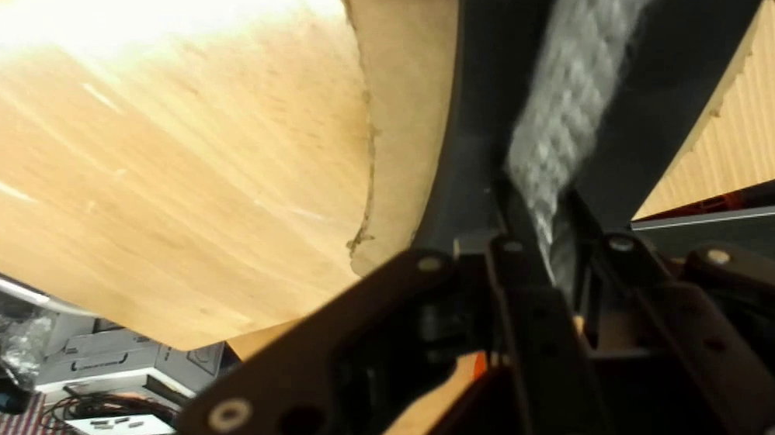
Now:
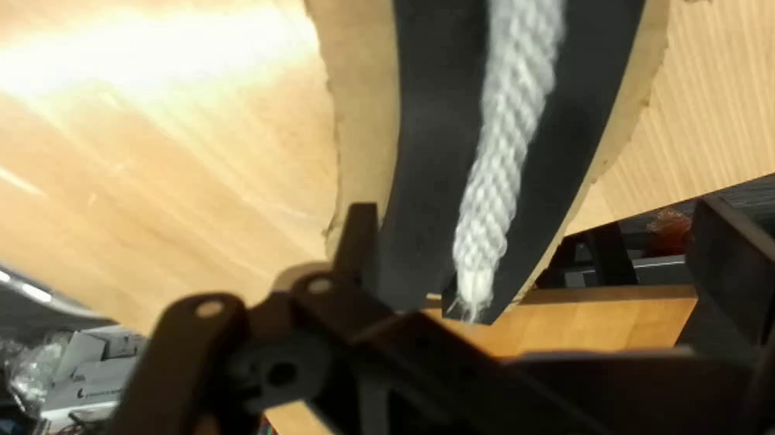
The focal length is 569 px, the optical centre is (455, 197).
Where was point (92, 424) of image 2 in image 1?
[88, 397]
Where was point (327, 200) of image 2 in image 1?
[349, 206]
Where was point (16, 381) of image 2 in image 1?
[7, 356]
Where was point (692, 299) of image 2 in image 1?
hidden
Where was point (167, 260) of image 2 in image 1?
[172, 264]
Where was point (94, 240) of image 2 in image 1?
[93, 245]
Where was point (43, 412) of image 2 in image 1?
[37, 386]
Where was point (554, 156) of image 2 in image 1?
[621, 176]
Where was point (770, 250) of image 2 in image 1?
on the gripper
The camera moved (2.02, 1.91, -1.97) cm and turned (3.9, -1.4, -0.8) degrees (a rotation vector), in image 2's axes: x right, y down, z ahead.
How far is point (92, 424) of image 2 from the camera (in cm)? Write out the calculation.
Same point in image 1: (88, 397)
Lens distortion: small
Corrected for the turn = (88, 397) rotated by (-3.9, 1.4, 0.8) degrees = (95, 433)
Parallax in y = 433 − 424 = 9 px, too small to triangulate
Depth ≈ 175.6 cm
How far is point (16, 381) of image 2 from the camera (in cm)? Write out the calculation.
Same point in image 1: (7, 356)
Lens distortion: small
Corrected for the turn = (7, 356) rotated by (-3.9, 1.4, 0.8) degrees = (18, 389)
Parallax in y = 389 − 381 = 8 px, too small to triangulate
Depth ≈ 185.7 cm
